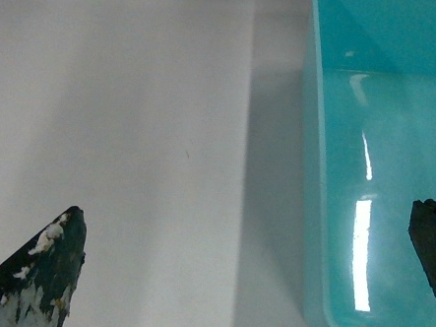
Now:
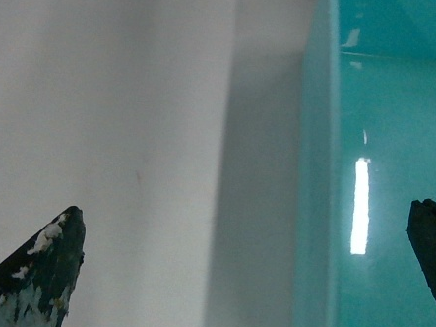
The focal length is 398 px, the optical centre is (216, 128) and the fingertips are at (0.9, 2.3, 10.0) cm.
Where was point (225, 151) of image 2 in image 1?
[249, 135]
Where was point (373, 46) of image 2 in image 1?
[350, 64]
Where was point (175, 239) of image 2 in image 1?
[216, 194]
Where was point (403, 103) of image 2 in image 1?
[375, 103]
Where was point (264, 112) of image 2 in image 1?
[276, 110]
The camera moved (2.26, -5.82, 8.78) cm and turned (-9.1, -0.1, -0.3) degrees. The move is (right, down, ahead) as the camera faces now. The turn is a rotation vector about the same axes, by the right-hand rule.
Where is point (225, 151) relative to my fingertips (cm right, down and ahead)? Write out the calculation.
Same point in image 1: (249, 135)
Lens distortion: small
Without the rotation = (249, 135) rotated by (9.1, 0.1, 0.3) degrees = (250, 72)
Parallax in y = 72 − 151 = -79 px
Pixels from centre = 72 − 128 = -56 px
Depth = (focal length × move down − pixels from centre × move ahead) / parallax = (398 × (-5.82) − (-56) × 8.78) / (-79) = (-2316.36 − (-491.68)) / (-79) = -1824.68 / (-79) = 23.1 cm
Right of the camera = (x − centre x) × depth / focal length = (225 − 216) × 23.1 / 398 = 0.5 cm
Down from the camera = (y − centre y) × depth / focal length = (151 − 128) × 23.1 / 398 = 1.3 cm
Offset = (right, down, depth) − fingertips = (0.5, 1.3, 23.1) − (0.9, 2.3, 10.0) = (-0.4, -1.0, 13.1) cm
Between the fingers? no
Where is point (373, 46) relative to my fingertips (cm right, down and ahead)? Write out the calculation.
Same point in image 1: (350, 64)
Lens distortion: small
Without the rotation = (350, 64) rotated by (9.1, 0.1, 0.3) degrees = (357, -2)
Parallax in y = -2 − 46 = -48 px
Pixels from centre = -2 − 128 = -130 px
Depth = (focal length × move down − pixels from centre × move ahead) / parallax = (398 × (-5.82) − (-130) × 8.78) / (-48) = (-2316.36 − (-1141.4)) / (-48) = -1174.96 / (-48) = 24.5 cm
Right of the camera = (x − centre x) × depth / focal length = (373 − 216) × 24.5 / 398 = 9.7 cm
Down from the camera = (y − centre y) × depth / focal length = (46 − 128) × 24.5 / 398 = -5.0 cm
Offset = (right, down, depth) − fingertips = (9.7, -5.0, 24.5) − (0.9, 2.3, 10.0) = (8.8, -7.3, 14.5) cm
Between the fingers? no
